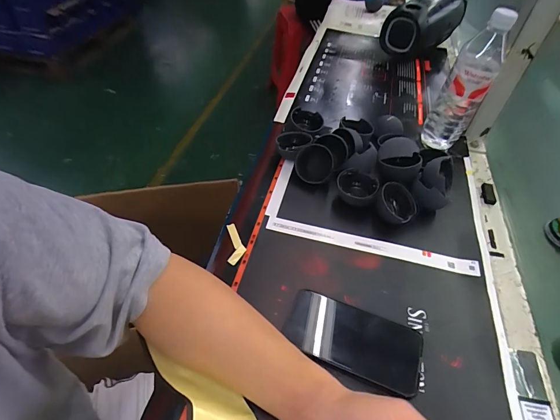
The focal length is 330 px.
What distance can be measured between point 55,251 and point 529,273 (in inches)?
21.58

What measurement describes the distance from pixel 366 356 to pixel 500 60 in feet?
1.573

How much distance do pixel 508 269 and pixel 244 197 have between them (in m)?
0.378

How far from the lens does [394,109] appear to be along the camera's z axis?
2.229 ft

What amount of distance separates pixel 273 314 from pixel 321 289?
65mm

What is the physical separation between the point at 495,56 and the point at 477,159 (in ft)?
0.584

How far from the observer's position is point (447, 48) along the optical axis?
0.936 meters

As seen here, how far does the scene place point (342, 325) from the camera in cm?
37.9

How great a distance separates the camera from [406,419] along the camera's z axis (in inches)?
9.75

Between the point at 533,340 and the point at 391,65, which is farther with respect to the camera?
the point at 391,65

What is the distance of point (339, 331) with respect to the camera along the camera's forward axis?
37.4 centimetres

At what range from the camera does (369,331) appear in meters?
0.377

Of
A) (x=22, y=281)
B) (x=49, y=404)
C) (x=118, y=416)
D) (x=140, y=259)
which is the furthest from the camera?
(x=118, y=416)

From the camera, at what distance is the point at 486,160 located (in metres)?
0.592

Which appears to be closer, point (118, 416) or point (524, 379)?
point (524, 379)

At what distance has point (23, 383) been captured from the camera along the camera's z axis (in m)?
0.295

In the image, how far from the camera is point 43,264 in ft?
0.818

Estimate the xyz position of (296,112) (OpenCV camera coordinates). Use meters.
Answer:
(0.031, -0.179, 0.604)

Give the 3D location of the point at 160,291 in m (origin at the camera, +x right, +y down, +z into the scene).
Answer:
(-0.119, 0.082, 0.337)

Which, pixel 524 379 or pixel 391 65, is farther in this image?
pixel 391 65

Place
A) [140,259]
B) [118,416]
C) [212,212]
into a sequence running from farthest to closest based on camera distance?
[212,212], [118,416], [140,259]

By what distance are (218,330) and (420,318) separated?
24.0cm

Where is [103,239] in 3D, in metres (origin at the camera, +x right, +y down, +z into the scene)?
(-0.161, 0.027, 0.307)
